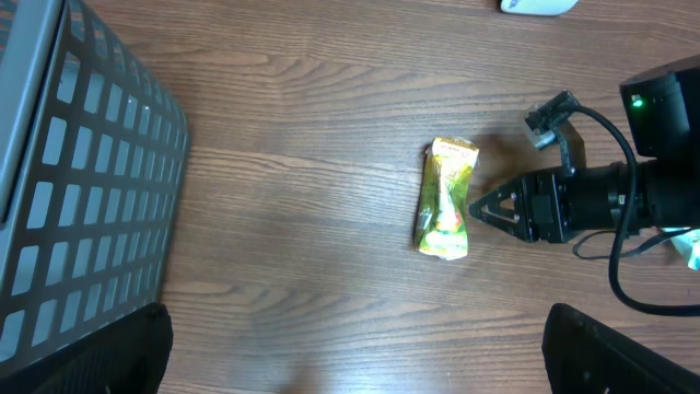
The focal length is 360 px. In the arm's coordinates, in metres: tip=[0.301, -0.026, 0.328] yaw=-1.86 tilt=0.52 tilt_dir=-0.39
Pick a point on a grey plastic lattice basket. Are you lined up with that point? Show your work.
Grey plastic lattice basket: at (95, 135)
Going straight down, the gripper lands at: (335, 243)
Error right in the image ≈ -0.159 m
Error up in the image ≈ 0.082 m
Image right, in the arm's axes = (cos(yaw), sin(yaw)) = (cos(-1.86), sin(-1.86)) = (-0.285, -0.958)
Image up, in the arm's axes = (-sin(yaw), cos(yaw)) = (0.958, -0.285)
Move = error right * image right + error up * image up = -0.159 * (-0.285, -0.958) + 0.082 * (0.958, -0.285) = (0.124, 0.129) m
Goal = tip + move = (0.301, -0.026) + (0.124, 0.129) = (0.425, 0.103) m
Distance to move = sqrt(0.124^2 + 0.129^2) = 0.179 m
Lined up (within 0.02 m)? 0.179 >= 0.02, so no
